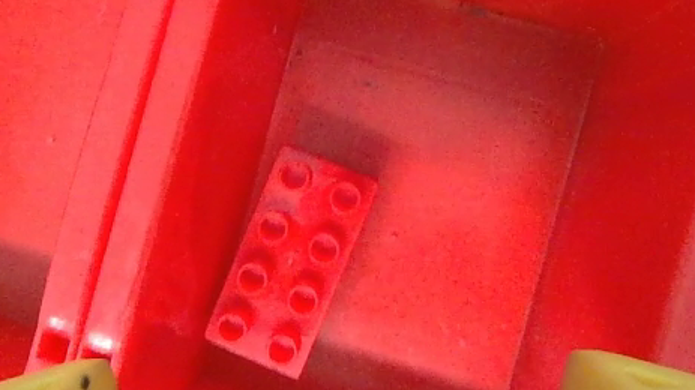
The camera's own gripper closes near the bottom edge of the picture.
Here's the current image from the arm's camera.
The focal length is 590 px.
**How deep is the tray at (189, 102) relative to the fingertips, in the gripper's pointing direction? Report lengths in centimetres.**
Still 4.3 centimetres.

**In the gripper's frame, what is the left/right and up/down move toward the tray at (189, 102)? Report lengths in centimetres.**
Shift 3.0 centimetres left and 3.2 centimetres up.

